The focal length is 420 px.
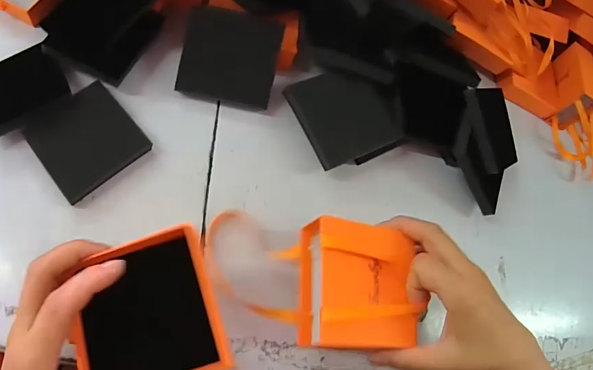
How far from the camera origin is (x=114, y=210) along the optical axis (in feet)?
1.057

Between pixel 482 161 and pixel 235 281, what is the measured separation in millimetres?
265

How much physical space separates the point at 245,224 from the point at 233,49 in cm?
15.6

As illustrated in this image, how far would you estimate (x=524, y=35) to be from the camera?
17.43 inches

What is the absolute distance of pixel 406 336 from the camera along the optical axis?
0.301 m

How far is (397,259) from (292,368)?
0.401 ft

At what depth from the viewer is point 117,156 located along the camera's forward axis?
0.319 meters

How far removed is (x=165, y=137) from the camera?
35.1cm

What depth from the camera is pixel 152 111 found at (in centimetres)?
35.5

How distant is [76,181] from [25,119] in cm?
7.6

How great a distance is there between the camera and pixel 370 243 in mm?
313

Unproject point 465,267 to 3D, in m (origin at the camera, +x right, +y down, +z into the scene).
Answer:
(0.132, 0.058, 0.303)

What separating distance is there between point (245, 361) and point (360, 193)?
181mm

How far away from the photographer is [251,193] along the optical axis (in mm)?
359

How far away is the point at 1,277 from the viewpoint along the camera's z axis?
0.894ft

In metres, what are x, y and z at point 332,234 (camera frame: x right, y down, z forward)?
(0.026, 0.035, 0.304)

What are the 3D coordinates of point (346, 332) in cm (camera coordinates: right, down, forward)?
(3.8, 10.2, 28.6)
